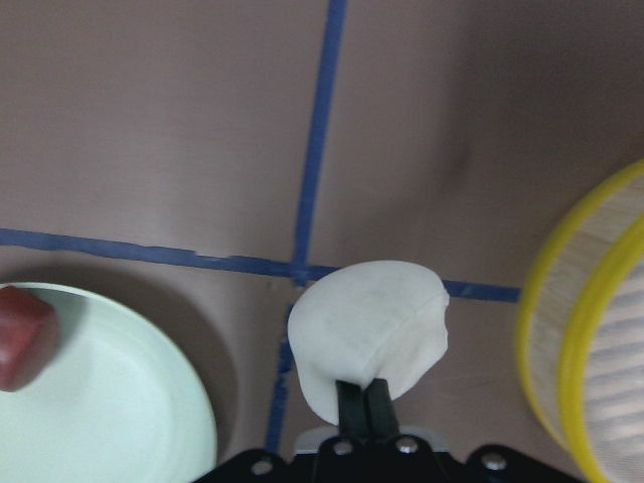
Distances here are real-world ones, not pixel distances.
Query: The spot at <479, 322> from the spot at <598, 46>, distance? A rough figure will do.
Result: 17cm.
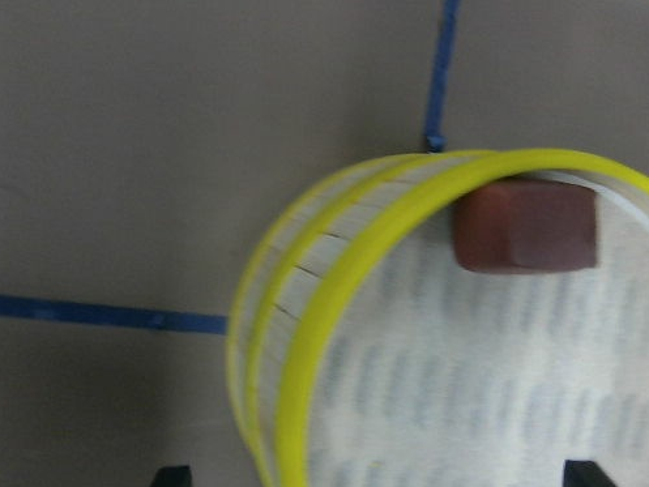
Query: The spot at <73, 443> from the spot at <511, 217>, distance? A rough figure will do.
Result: 24cm.
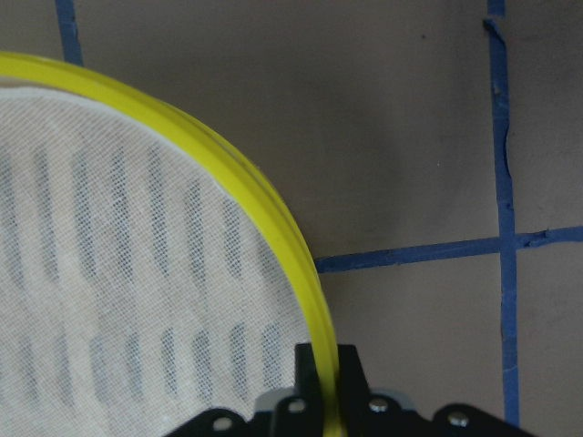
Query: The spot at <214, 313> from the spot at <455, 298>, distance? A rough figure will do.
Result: 16cm.
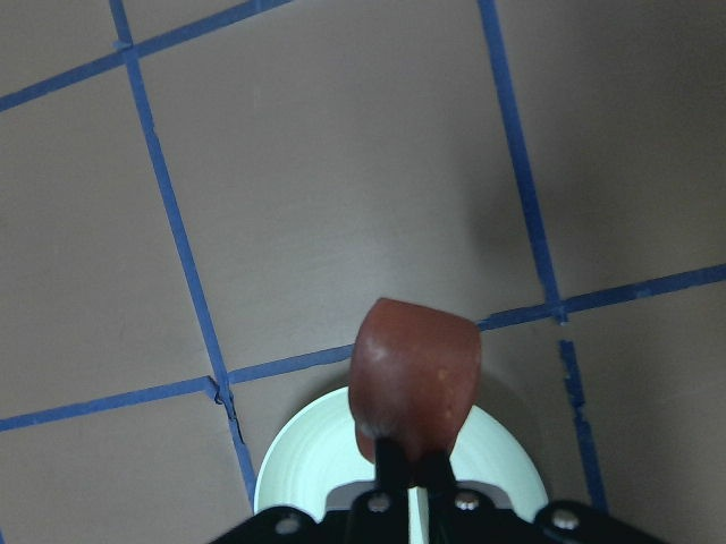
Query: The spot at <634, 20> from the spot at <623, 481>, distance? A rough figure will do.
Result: 29cm.
